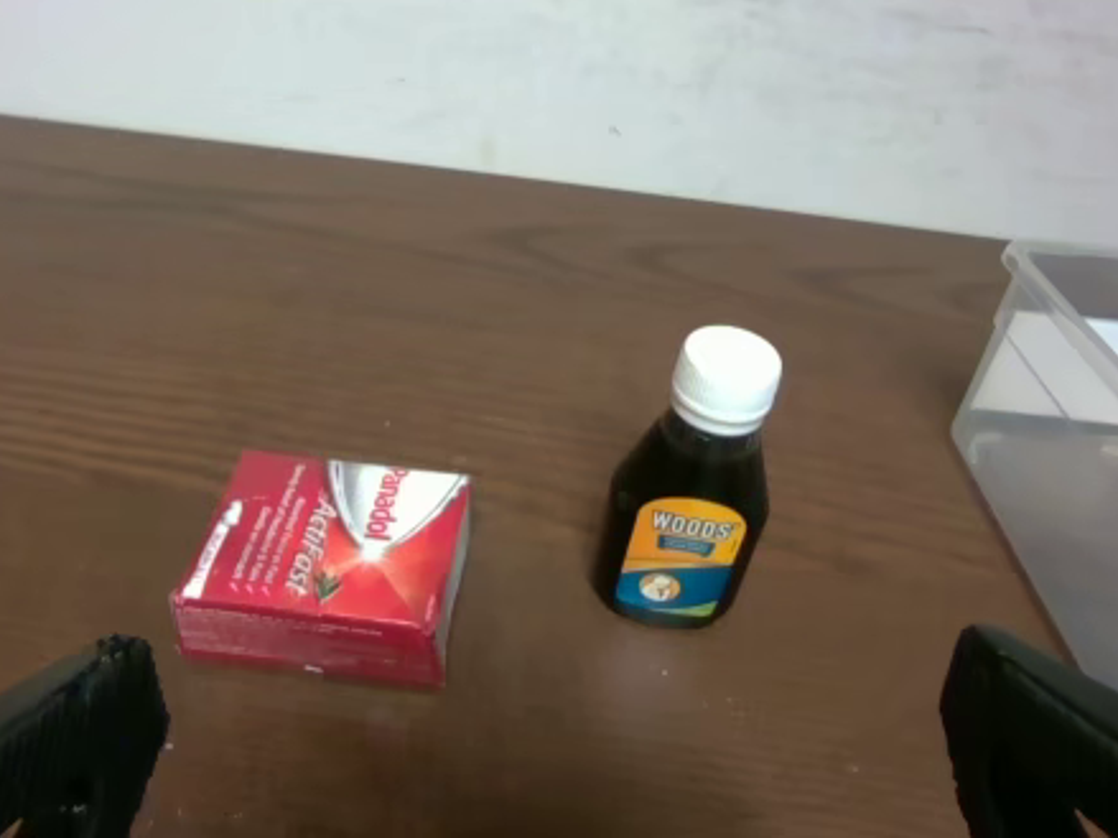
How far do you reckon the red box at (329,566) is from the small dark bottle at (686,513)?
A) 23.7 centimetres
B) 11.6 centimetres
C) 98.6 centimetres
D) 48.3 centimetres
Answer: B
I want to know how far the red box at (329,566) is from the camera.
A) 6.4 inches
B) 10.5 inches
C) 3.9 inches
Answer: B
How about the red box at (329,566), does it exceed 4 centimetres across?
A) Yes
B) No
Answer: A
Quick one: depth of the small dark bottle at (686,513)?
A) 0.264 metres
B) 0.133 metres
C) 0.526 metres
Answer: A
